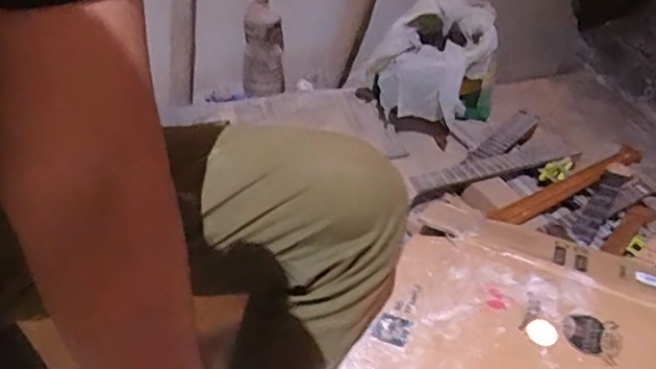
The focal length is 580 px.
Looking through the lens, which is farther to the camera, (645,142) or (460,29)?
(645,142)

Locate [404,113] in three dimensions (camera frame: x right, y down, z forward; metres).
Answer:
(0.190, -0.176, 1.429)

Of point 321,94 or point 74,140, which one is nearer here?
point 74,140

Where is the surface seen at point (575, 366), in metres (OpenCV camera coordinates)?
(0.250, 0.183, 0.576)

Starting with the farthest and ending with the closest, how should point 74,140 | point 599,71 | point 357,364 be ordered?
1. point 599,71
2. point 357,364
3. point 74,140

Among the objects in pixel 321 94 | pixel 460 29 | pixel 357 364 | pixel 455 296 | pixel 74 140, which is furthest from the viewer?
pixel 321 94

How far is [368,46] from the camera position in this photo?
1620 mm

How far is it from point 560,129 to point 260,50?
2.821ft

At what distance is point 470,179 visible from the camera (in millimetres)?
1334

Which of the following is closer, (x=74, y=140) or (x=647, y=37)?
(x=74, y=140)

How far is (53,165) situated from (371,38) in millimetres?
1405

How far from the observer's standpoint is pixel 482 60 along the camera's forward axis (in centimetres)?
140.6

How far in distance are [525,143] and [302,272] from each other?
1.141m

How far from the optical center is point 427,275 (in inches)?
26.16

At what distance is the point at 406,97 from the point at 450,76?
11.6 cm

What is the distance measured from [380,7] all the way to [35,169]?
4.601 feet

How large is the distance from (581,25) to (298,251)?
5.608 feet

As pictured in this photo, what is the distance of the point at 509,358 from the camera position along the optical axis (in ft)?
1.894

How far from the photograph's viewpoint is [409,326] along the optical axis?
1.969 feet

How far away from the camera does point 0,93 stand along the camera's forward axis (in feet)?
0.936

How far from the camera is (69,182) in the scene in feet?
0.986

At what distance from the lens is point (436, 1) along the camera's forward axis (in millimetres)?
1467

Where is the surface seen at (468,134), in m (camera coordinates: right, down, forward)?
(0.375, -0.132, 1.541)
